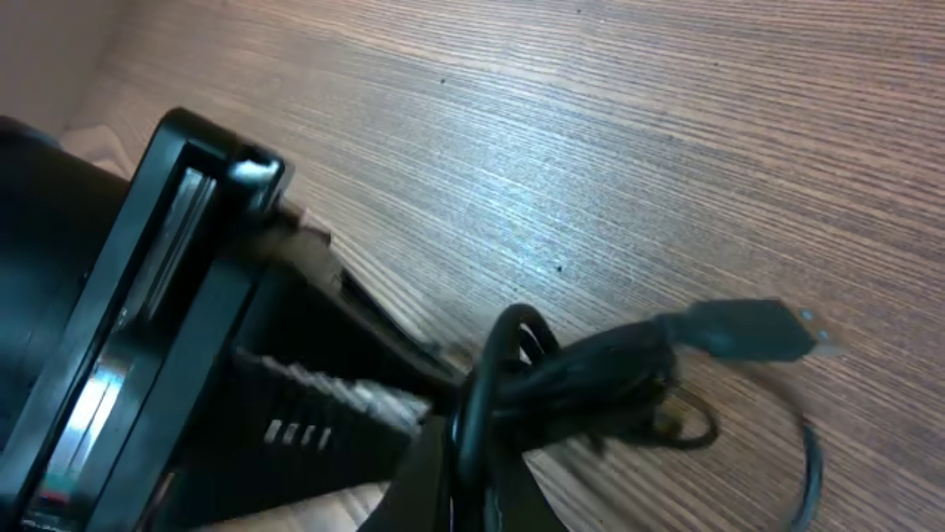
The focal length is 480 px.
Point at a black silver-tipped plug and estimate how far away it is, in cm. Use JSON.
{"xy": [746, 328], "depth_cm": 17.8}
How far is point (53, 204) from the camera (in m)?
0.095
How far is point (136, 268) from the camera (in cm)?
9.1
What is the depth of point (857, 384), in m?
0.159
